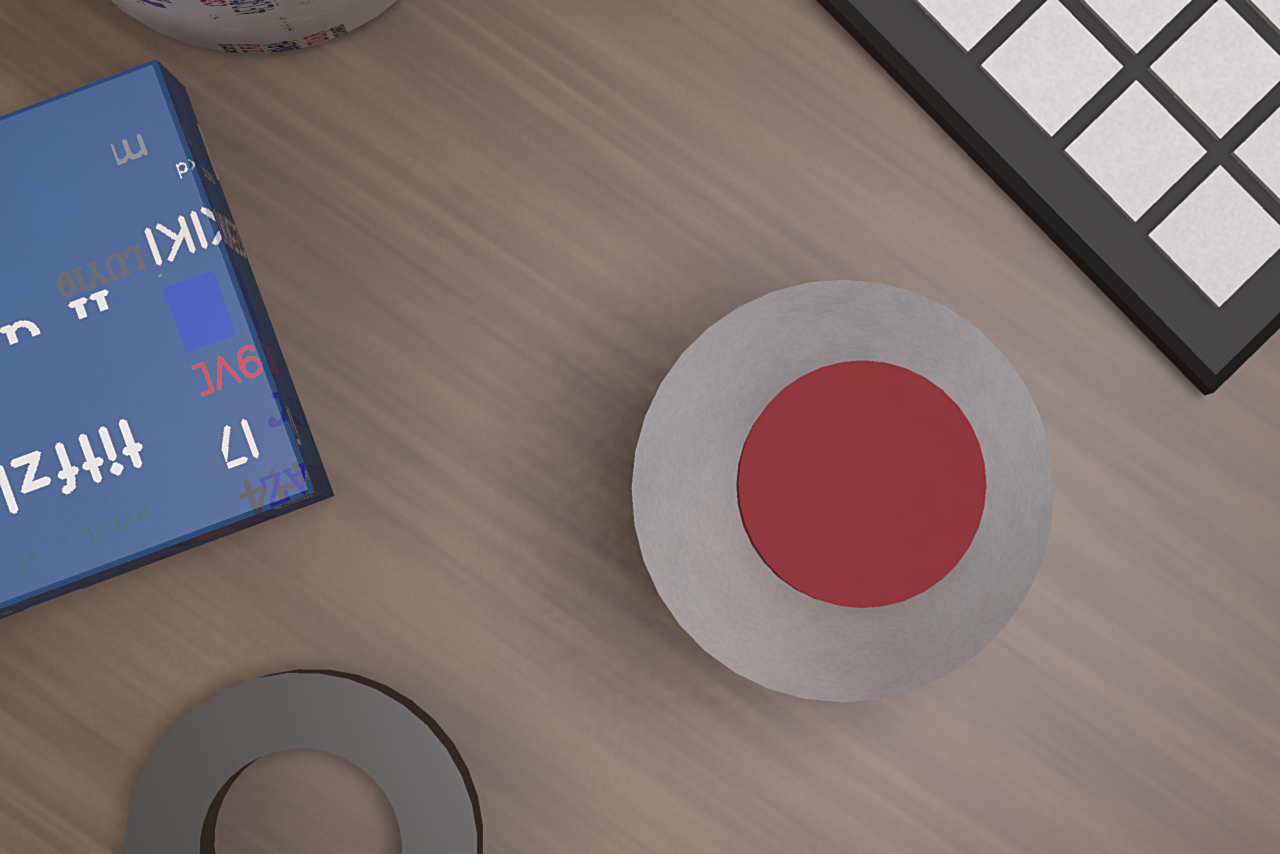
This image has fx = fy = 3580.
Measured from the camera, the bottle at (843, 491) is 43 cm away.
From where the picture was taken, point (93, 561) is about 55 cm away.
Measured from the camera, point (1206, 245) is 57 cm away.
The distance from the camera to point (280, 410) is 55 cm.
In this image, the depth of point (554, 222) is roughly 59 cm.
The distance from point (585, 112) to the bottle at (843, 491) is 17 cm.
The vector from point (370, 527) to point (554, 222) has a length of 6 cm.
